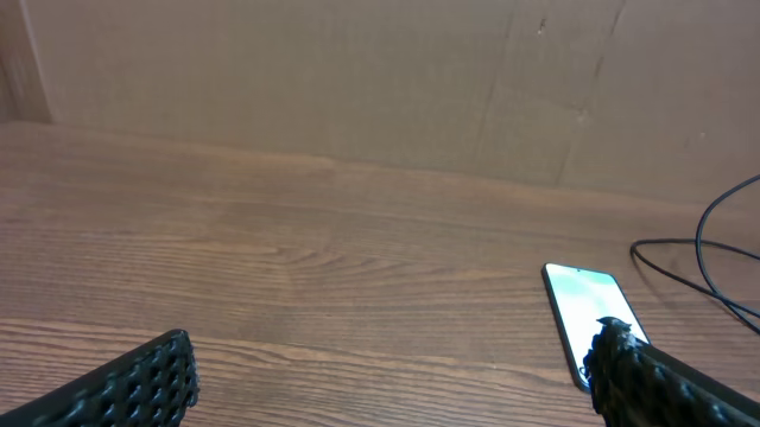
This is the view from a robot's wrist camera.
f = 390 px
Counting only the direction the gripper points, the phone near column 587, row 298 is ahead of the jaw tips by 232 mm.
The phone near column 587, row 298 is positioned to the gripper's right.
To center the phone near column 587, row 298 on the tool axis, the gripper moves 203 mm to the right and 168 mm down.
